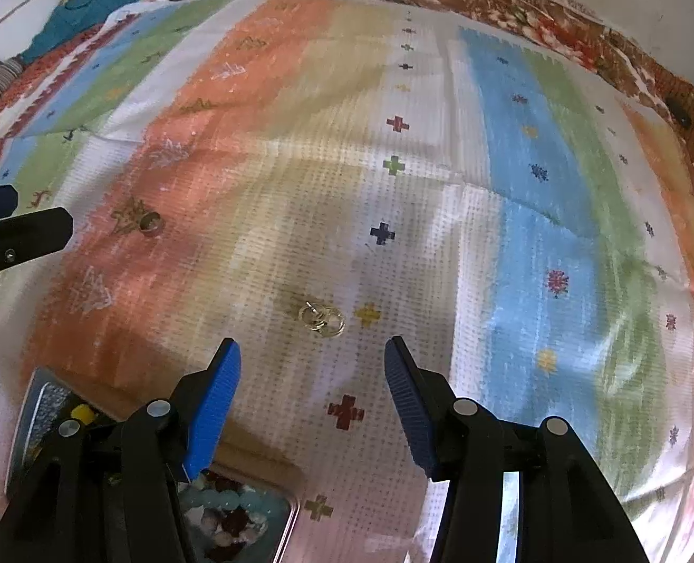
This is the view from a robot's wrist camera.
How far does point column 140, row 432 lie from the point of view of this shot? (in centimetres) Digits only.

6.1

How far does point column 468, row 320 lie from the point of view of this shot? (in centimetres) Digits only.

19.2

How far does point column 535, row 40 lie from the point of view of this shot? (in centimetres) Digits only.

41.0

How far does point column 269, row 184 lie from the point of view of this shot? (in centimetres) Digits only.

22.3

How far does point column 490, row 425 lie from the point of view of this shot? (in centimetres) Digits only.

7.2

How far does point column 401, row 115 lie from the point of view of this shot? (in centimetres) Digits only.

25.8

